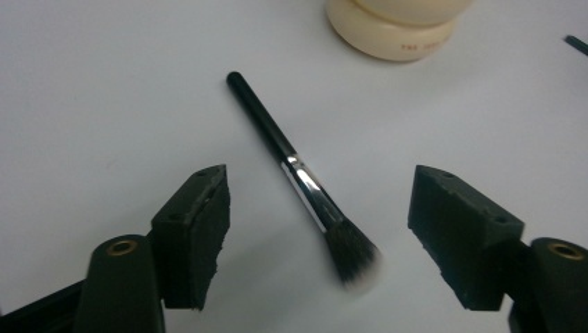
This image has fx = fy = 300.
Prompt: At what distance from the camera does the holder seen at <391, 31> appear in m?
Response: 0.206

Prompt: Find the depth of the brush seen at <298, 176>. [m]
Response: 0.175

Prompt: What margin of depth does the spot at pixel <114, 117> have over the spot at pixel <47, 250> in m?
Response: 0.037

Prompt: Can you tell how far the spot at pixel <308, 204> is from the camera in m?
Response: 0.170

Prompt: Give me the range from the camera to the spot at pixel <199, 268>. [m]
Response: 0.073

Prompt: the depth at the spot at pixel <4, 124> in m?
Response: 0.172

